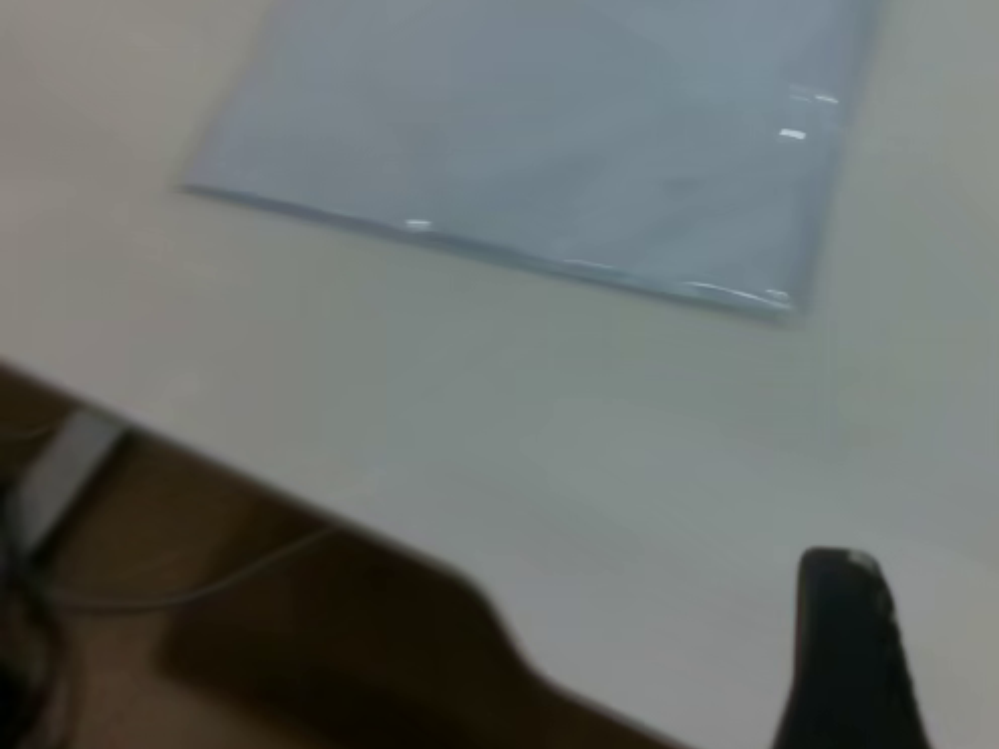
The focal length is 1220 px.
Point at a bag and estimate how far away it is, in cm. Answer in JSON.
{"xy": [566, 107], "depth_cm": 62.1}
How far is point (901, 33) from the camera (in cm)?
63.9
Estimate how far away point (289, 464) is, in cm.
53.2
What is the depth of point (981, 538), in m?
0.51
